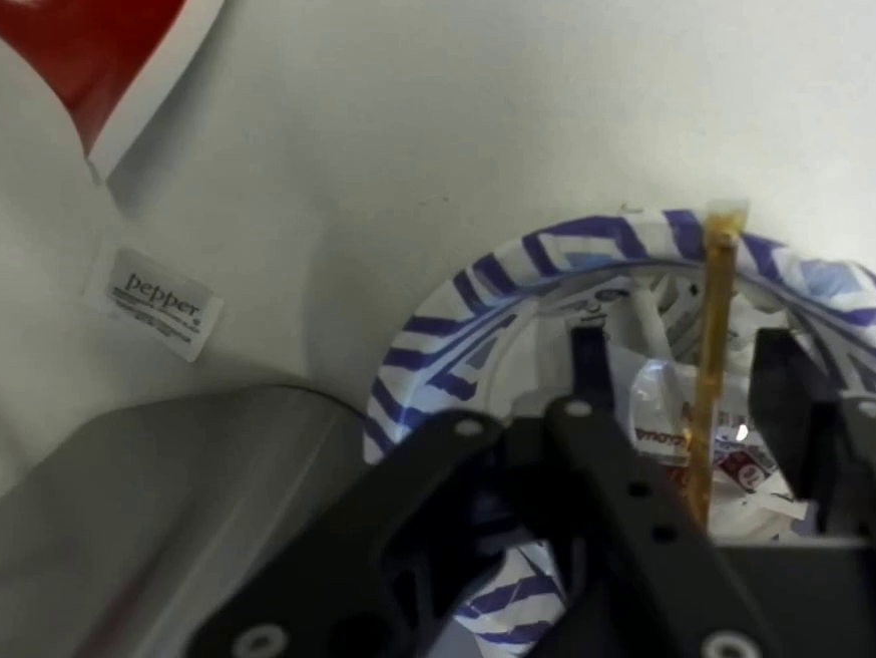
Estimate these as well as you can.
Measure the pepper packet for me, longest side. 3.7 centimeters
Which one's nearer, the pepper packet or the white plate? the white plate
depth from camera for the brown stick 15.8 centimeters
